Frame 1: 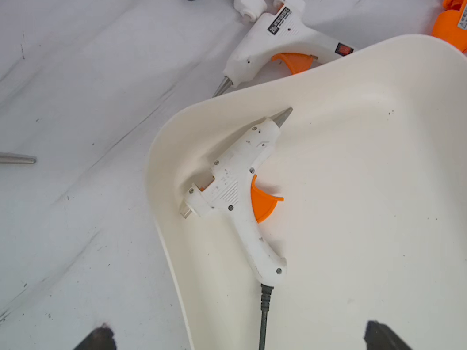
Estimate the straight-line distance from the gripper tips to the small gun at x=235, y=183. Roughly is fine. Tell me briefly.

The gap is 0.16 meters.

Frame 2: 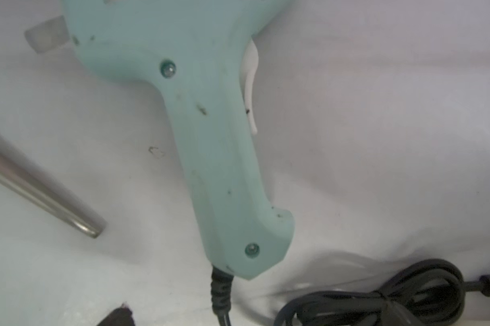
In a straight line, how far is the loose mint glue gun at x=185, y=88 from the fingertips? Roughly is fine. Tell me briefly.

roughly 0.08 meters

